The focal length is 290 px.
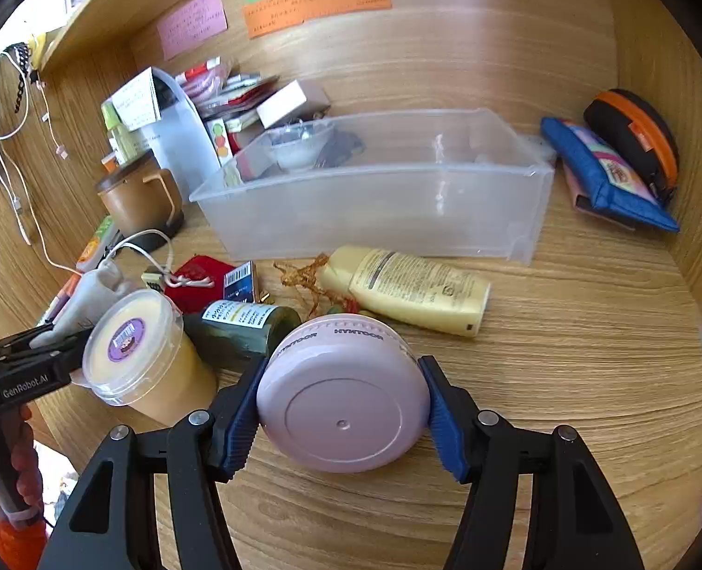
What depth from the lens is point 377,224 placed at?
0.620 feet

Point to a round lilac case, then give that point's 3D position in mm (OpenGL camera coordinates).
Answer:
[343,400], at (-2, -37, -87)

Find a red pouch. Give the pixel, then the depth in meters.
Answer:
(197, 273), 0.213 meters

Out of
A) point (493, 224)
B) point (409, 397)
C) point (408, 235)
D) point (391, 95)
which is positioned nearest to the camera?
point (409, 397)

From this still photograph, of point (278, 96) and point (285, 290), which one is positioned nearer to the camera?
point (285, 290)

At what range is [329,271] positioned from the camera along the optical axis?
7.12 inches

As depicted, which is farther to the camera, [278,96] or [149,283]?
[278,96]

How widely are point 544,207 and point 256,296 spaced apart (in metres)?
0.201

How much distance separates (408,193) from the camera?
0.166 metres

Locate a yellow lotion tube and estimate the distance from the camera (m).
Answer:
(410,288), 0.156 m

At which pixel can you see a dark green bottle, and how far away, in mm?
[243,325], 135 mm

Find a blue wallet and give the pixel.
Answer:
(606, 177)

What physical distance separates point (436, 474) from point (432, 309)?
8.4 centimetres

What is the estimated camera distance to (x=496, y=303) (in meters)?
0.166

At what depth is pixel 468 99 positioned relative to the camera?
298 millimetres

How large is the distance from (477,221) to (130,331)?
21.5 cm

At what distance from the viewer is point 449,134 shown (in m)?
0.263

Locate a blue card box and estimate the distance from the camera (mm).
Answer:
(241,281), 200 mm

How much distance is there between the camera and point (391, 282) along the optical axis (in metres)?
0.161

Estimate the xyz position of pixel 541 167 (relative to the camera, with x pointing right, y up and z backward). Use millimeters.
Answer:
(112, 69, -131)

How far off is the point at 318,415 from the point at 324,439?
0.011m

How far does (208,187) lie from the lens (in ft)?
0.688

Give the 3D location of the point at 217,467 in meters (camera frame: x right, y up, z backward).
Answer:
(-0.035, -0.049, -0.059)
